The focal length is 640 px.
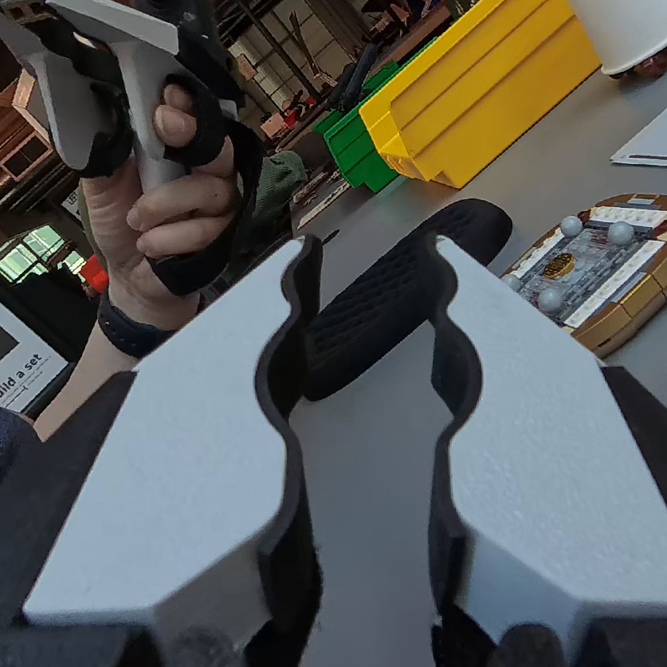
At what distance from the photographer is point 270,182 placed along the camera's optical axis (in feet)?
4.516

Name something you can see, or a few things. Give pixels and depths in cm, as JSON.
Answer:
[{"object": "green bin", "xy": [348, 144], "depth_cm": 86.2}, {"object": "oval brown-rimmed Lego build", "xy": [605, 272], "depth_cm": 25.3}, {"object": "yellow bin", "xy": [480, 91], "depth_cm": 53.3}]

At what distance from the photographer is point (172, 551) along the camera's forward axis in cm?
7.2

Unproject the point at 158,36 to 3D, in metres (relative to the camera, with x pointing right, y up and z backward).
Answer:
(-0.072, 0.127, -0.268)

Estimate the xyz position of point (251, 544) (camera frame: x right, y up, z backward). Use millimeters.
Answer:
(-8, -22, -72)

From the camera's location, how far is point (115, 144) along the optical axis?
1.027ft

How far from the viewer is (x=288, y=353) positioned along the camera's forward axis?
0.104 meters

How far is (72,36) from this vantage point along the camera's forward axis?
276mm

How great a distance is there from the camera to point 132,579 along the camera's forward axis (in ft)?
0.227

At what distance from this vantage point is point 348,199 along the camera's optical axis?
3.307 feet

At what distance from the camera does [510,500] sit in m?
0.074
